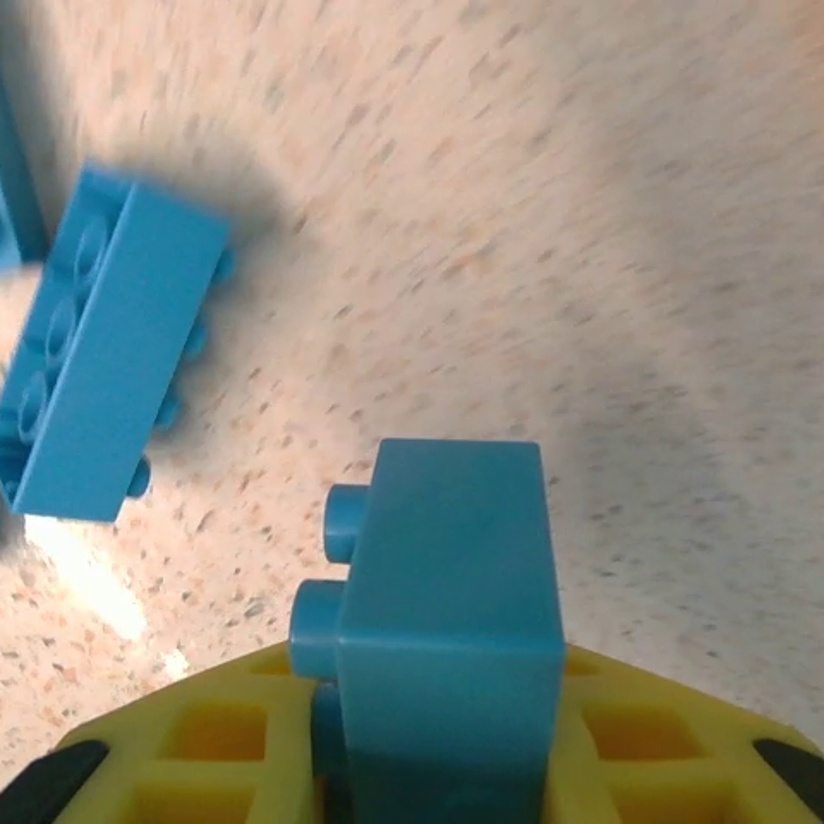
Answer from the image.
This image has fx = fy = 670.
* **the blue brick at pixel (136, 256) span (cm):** 6.2
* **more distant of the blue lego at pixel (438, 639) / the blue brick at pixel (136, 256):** blue brick
